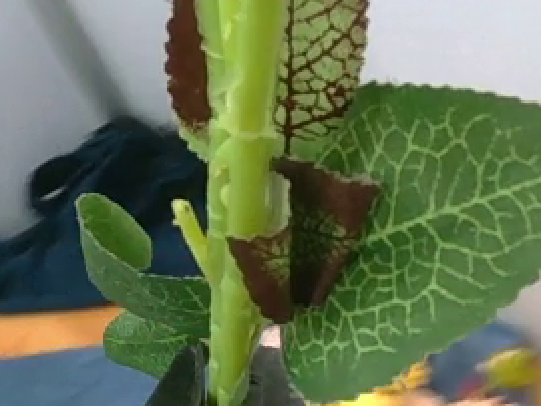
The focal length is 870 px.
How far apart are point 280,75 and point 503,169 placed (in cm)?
2.7

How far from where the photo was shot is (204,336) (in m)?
0.140

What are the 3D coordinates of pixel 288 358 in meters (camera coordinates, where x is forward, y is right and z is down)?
(0.115, 0.002, 0.021)

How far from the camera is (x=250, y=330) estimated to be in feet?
0.384

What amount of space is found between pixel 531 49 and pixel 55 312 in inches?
22.24

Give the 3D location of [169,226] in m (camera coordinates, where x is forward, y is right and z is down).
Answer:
(0.815, -0.094, 0.023)

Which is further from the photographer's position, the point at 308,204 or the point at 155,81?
the point at 155,81

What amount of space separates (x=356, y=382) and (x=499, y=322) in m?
0.553

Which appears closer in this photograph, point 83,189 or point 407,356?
point 407,356

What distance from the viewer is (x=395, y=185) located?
104mm

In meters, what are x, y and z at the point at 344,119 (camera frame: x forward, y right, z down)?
(0.106, 0.009, -0.010)

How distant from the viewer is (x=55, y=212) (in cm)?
88.2

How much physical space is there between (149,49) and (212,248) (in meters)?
0.697

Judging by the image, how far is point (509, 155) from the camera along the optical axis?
97 mm

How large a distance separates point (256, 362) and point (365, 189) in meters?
0.040

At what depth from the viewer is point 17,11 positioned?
83.9 centimetres

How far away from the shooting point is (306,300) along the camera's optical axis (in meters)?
0.111

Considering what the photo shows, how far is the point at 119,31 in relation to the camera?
816mm

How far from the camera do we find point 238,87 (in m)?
0.096

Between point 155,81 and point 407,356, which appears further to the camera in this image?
point 155,81

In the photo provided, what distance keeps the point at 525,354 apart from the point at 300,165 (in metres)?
0.536
